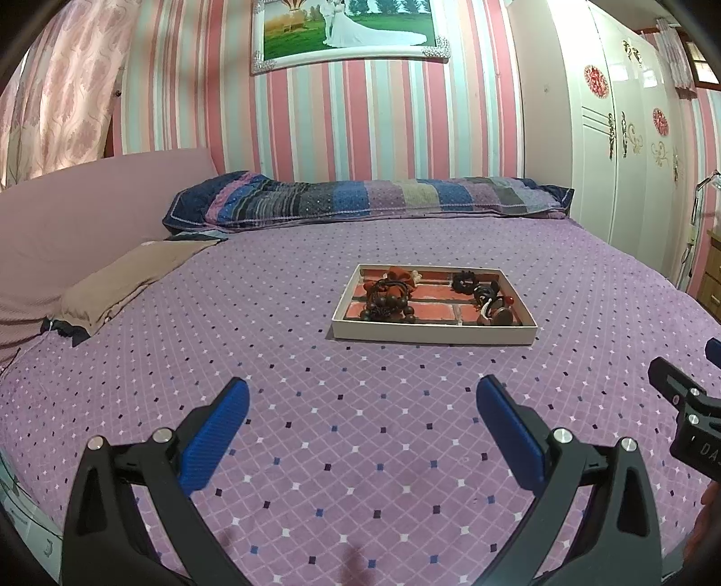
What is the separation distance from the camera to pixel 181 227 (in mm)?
1229

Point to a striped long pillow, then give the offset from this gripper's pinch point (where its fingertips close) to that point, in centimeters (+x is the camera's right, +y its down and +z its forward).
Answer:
(368, 198), offset (3.7, -47.5, 107.8)

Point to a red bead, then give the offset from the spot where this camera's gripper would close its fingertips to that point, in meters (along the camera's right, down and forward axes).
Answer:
(509, 300), offset (0.258, -0.026, 0.302)

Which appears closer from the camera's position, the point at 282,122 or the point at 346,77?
the point at 346,77

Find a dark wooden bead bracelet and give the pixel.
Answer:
(387,307)

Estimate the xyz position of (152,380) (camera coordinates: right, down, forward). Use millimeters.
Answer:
(-333, 135, 336)

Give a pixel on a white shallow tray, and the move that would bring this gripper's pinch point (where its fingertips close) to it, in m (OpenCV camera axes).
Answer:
[433,336], offset (0.110, 0.027, 0.276)

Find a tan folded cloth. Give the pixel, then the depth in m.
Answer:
(130, 275), 0.699 m

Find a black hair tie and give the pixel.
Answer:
(464, 281)

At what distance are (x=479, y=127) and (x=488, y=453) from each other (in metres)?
1.963

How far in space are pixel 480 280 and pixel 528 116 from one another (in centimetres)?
167.7

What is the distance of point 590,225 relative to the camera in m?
1.178

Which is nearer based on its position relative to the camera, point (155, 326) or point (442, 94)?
point (155, 326)

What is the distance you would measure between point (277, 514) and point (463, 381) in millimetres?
270

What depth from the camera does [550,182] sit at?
4.294 feet

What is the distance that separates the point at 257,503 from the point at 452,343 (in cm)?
34.2

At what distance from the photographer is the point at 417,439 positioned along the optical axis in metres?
0.261

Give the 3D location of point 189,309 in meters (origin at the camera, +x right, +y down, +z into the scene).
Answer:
(-0.394, 0.033, 0.550)

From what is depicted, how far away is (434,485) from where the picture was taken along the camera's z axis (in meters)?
0.208

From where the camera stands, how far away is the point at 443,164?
5.489 feet

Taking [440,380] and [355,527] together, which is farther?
[440,380]

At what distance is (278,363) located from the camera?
386mm

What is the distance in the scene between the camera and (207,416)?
7.1 centimetres
